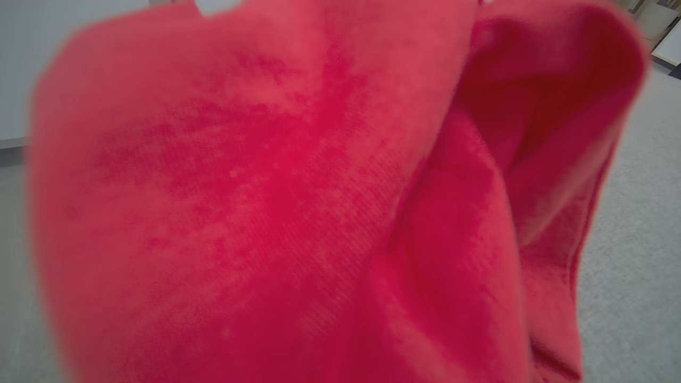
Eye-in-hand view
40 cm: is pixel (624, 178) farther than that from the camera? Yes or no? No.
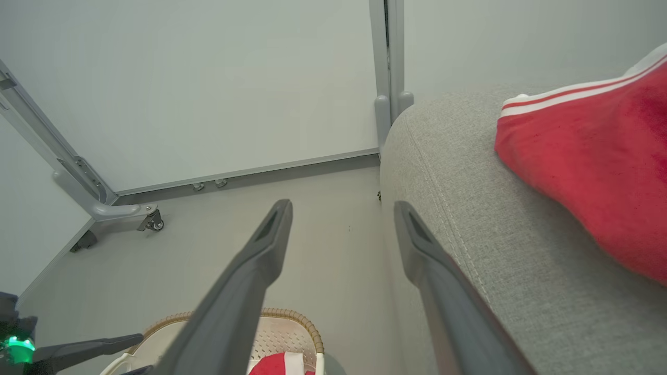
10 cm: is pixel (482, 265) farther than that from the camera? Yes or no? Yes.
